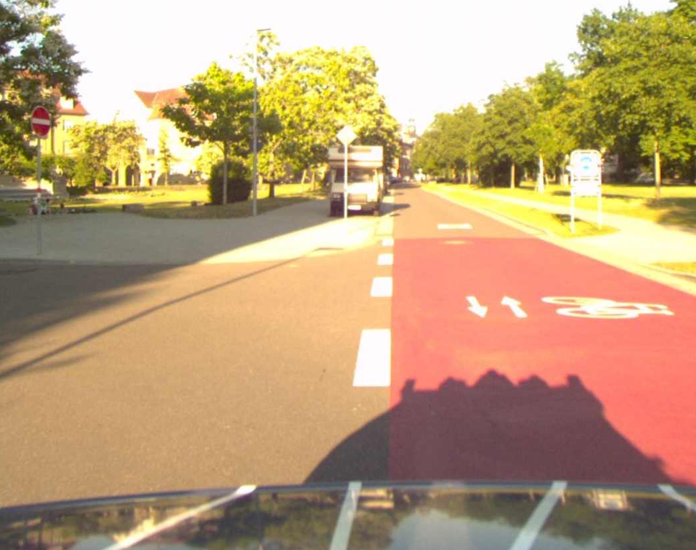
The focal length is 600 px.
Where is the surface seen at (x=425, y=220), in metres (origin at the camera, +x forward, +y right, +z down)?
(21.79, 2.83, -2.05)

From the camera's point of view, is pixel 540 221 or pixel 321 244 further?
pixel 540 221

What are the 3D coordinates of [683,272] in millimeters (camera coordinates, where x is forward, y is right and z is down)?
(10048, 5579, -80)

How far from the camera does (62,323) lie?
7019mm

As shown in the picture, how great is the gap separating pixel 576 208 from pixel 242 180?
1928 centimetres

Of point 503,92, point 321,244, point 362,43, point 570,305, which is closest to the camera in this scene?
point 570,305

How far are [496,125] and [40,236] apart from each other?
1609 inches

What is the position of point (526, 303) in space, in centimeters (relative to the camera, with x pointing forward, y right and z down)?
(744, 217, 31)

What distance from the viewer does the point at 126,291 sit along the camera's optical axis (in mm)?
9024

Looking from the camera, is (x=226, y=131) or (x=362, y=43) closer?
(x=226, y=131)

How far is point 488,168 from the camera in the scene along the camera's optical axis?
2479 inches

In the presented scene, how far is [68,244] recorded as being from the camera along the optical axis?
47.1 feet

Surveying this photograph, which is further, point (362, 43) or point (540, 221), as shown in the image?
point (362, 43)

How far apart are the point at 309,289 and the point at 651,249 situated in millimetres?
8006

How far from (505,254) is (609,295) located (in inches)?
182

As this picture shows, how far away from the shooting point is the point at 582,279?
30.4 feet

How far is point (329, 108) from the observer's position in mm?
33148

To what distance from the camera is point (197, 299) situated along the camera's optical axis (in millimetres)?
8282

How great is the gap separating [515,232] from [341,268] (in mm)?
8168

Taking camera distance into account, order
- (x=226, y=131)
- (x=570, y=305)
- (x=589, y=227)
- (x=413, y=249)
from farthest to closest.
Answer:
1. (x=226, y=131)
2. (x=589, y=227)
3. (x=413, y=249)
4. (x=570, y=305)

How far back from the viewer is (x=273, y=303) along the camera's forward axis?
26.2 feet

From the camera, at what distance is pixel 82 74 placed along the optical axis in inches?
750

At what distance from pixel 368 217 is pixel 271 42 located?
1564cm
